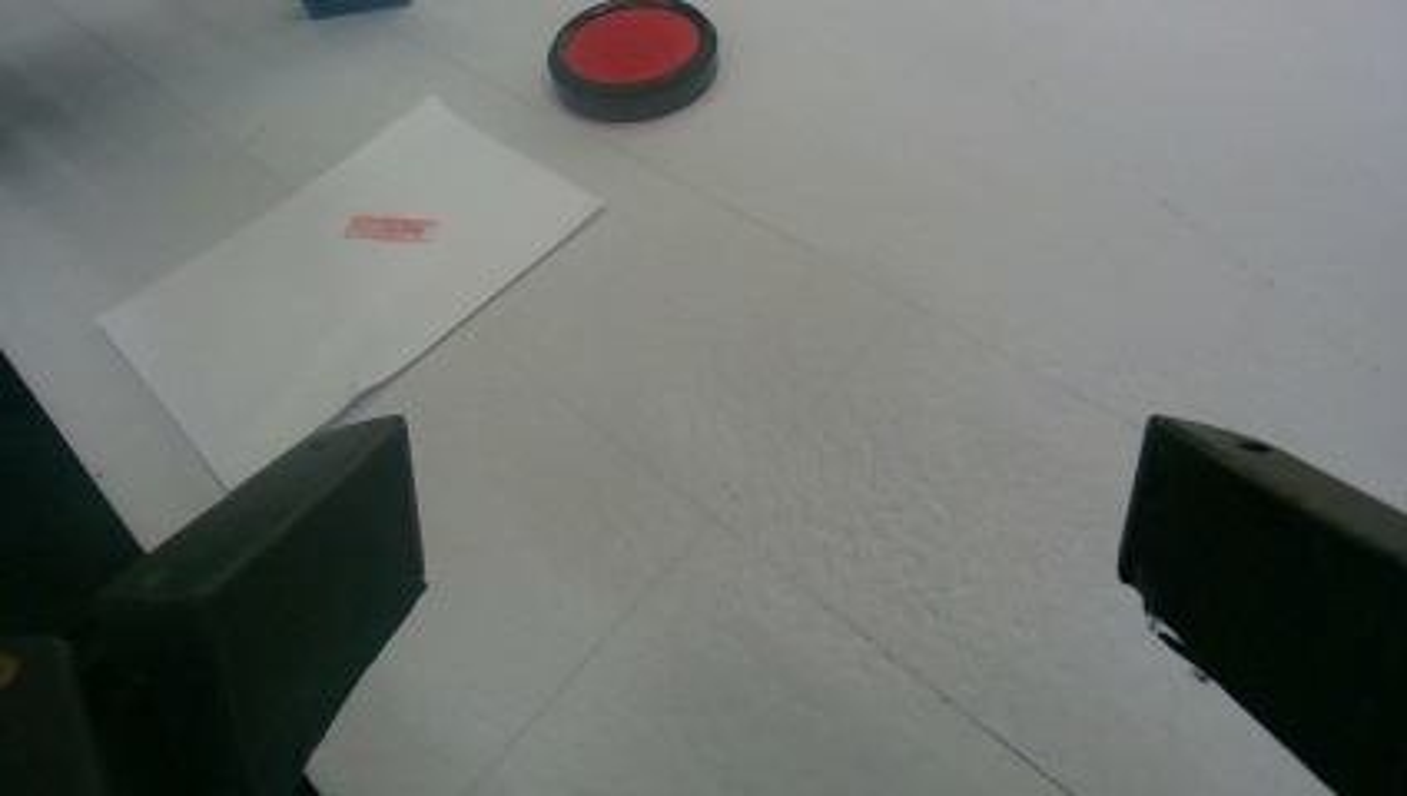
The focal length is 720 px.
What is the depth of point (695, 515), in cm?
19.0
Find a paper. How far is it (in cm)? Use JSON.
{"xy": [290, 320], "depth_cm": 24.1}
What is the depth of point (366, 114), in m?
0.30
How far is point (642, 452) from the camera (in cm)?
20.2
